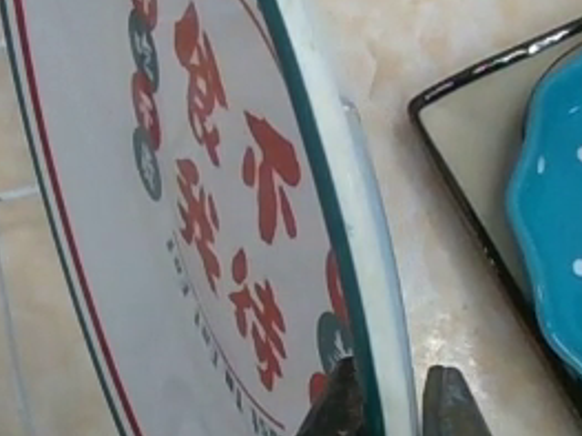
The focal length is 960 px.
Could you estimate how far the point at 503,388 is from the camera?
1.192ft

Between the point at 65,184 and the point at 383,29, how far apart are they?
0.714 feet

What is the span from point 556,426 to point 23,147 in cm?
23.3

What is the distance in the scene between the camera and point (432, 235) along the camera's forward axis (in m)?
0.384

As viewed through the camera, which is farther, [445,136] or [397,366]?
[445,136]

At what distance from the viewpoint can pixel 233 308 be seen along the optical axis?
0.599 ft

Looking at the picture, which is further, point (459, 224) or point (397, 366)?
point (459, 224)

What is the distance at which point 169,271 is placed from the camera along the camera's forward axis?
205 mm

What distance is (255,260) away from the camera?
0.552 feet

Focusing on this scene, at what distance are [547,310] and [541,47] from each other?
123 mm

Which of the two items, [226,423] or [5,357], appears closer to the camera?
[226,423]

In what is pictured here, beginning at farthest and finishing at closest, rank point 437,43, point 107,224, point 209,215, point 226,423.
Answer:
point 437,43
point 107,224
point 226,423
point 209,215

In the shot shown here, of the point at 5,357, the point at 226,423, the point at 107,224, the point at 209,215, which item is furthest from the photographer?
the point at 5,357

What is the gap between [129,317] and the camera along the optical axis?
0.226m

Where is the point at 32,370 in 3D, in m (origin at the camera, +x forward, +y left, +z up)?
(0.356, 0.092, -0.056)

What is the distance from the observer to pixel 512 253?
360 mm

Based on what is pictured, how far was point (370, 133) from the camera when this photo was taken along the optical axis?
39.8 cm

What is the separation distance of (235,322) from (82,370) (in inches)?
7.40

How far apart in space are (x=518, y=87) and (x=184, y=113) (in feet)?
0.801

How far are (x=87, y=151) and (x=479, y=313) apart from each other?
20.1 centimetres

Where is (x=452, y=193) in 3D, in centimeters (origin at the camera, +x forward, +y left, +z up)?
(36.8, -6.3, 0.9)

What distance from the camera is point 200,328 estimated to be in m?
0.200

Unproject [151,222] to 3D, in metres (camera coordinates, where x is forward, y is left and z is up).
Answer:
(0.205, 0.028, -0.001)
